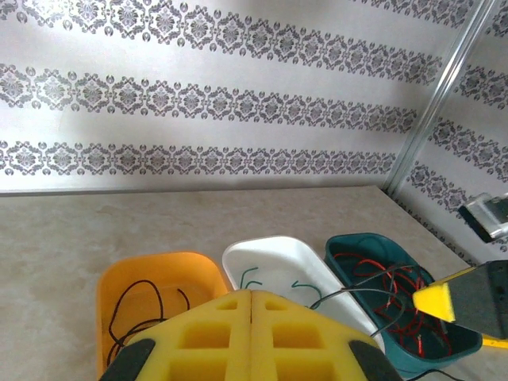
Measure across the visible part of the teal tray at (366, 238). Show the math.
Real size ≈ 24.6 cm
Opposite edges: (352, 234), (447, 364)
Size in pixels = √((447 − 352)² + (364 − 234)²) = 161 px
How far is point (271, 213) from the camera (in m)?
0.705
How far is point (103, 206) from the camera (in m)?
0.612
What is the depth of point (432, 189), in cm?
85.0
